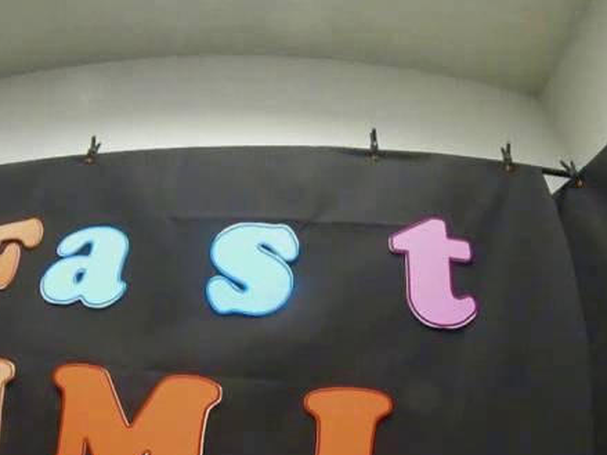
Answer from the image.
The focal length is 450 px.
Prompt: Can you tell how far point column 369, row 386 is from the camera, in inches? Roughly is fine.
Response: 28 inches

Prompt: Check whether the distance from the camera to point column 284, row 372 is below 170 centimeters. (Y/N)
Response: Y

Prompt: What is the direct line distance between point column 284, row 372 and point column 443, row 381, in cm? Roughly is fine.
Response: 29 centimeters

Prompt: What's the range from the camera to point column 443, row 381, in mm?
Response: 725 millimeters

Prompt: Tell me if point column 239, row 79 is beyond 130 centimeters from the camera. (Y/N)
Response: Y

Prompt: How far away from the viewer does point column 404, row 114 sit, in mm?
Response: 1990 millimeters

